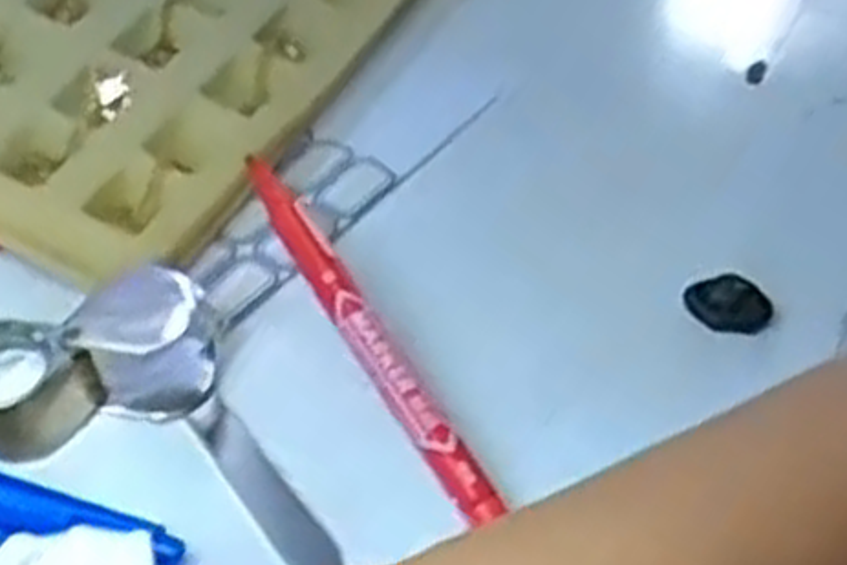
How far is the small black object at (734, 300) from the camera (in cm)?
34.3
